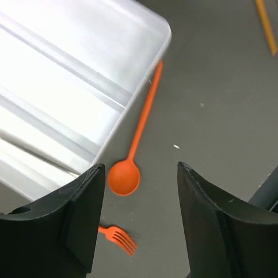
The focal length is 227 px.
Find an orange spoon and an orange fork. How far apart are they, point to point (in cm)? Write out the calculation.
Orange spoon: pixel (124, 176), depth: about 30.2 cm
Orange fork: pixel (118, 236), depth: about 31.6 cm
Gap in the image plane: about 8.7 cm
Depth gap = 31.6 - 30.2 = 1.4 cm
Distance = sqrt(gap in the image plane^2 + depth gap^2) = sqrt(8.7^2 + 1.4^2) = 8.8 cm
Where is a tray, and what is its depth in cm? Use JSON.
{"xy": [54, 87], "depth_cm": 29.9}
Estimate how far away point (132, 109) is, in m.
0.296
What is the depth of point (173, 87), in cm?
28.8
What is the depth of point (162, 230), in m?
0.311
